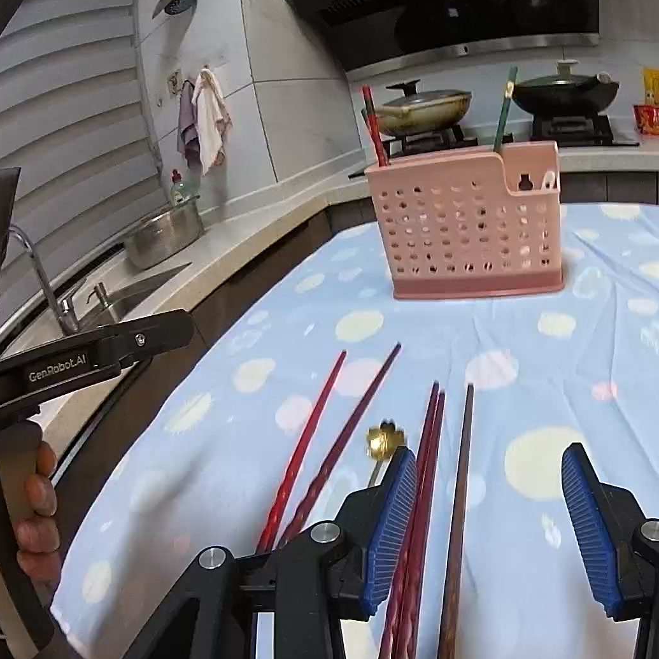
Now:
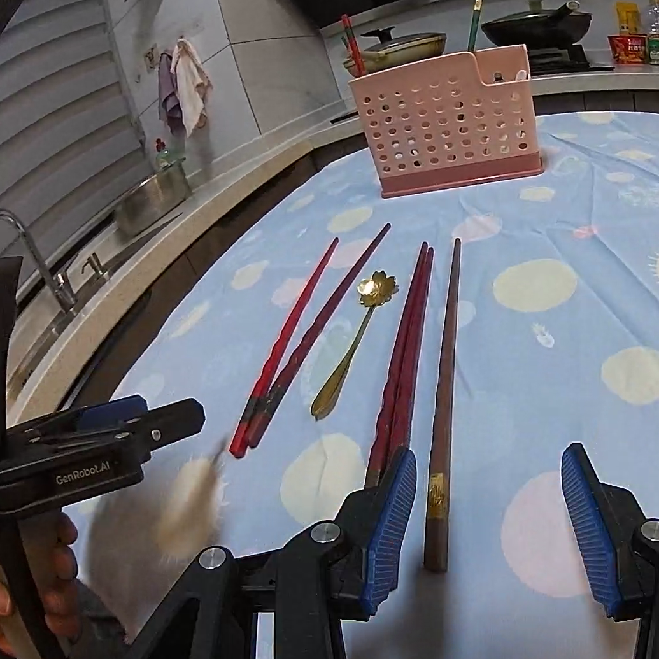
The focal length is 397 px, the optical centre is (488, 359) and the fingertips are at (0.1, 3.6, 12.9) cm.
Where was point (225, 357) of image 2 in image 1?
[228, 479]
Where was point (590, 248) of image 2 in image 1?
[607, 416]
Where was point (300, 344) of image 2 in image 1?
[306, 494]
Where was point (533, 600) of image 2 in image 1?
out of view
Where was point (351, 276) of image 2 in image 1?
[358, 412]
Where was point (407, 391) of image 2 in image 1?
[415, 583]
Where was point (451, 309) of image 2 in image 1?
[461, 483]
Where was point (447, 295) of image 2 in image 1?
[458, 463]
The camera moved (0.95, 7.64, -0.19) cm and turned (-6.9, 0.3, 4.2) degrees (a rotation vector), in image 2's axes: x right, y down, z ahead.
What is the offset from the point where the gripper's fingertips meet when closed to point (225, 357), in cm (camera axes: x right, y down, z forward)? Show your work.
Same point in image 1: (228, 479)
Lens distortion: too large to triangulate
Depth ≈ 25.0 cm
Right of the camera ≈ -19.8 cm
Down from the camera ≈ -0.2 cm
Offset = (right, down, depth) - fingertips = (-19.8, -0.2, 25.0) - (0.1, 3.6, 12.9) = (-19.9, -3.8, 12.1) cm
Would the fingertips close on that exact spot? no
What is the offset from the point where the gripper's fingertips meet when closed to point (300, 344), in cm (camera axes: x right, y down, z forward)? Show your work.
Same point in image 1: (306, 494)
Lens distortion: too large to triangulate
Depth ≈ 23.7 cm
Right of the camera ≈ -12.3 cm
Down from the camera ≈ -1.0 cm
Offset = (right, down, depth) - fingertips = (-12.3, -1.0, 23.7) - (0.1, 3.6, 12.9) = (-12.4, -4.6, 10.8) cm
Would the fingertips close on that exact spot? no
